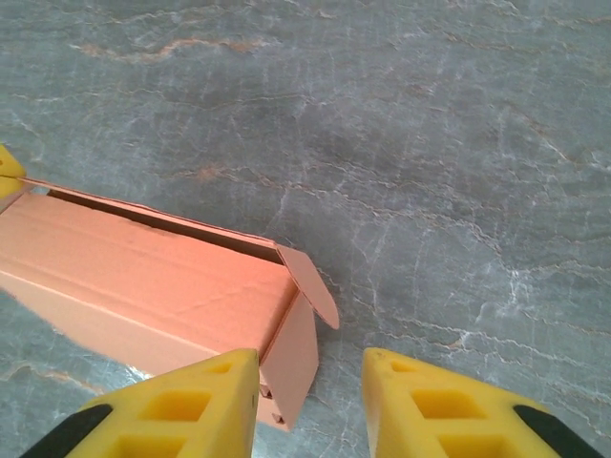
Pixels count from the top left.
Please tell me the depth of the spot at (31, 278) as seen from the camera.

15.0 cm

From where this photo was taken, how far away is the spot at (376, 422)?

7.9 cm

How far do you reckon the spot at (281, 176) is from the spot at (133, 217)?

11.2 cm

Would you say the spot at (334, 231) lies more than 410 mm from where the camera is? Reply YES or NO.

NO

